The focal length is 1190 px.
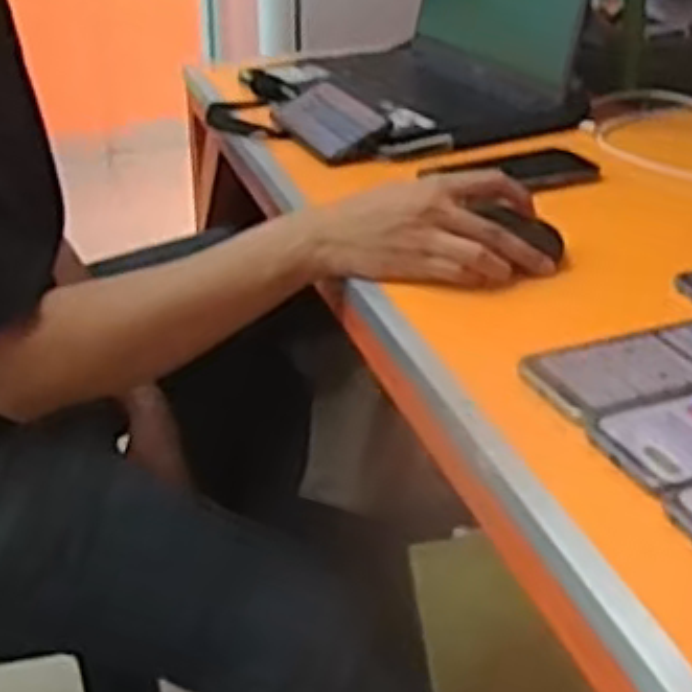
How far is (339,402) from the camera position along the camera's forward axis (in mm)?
1413

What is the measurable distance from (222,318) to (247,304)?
0.02 meters

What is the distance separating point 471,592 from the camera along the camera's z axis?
1.28m

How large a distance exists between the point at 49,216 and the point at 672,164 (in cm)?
60.9

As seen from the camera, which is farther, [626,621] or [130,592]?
[130,592]

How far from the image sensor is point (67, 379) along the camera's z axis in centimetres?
93.1

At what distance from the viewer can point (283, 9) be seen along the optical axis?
1.71 metres

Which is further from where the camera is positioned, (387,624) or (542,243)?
(387,624)

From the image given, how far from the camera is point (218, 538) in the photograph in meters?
1.13

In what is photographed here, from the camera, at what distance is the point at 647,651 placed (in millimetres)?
545

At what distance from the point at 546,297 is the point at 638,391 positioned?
16.8 centimetres

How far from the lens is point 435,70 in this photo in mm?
1415

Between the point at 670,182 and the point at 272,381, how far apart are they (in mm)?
541

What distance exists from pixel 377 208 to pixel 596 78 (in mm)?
604

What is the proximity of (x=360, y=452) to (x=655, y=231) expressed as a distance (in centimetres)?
53.7

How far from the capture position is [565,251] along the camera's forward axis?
3.071ft

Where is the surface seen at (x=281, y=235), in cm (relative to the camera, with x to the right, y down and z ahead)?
(-4.9, -8.4, 89.6)

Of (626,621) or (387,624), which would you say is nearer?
(626,621)

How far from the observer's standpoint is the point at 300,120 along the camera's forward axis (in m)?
1.22

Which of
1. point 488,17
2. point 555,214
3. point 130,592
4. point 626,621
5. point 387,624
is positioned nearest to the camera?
point 626,621

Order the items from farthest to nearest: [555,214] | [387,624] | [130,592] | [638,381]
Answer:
[387,624] → [130,592] → [555,214] → [638,381]

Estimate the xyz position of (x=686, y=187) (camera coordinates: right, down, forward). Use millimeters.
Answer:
(308, -144, 1065)

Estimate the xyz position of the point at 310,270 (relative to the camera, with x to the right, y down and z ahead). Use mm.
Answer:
(-27, -58, 904)
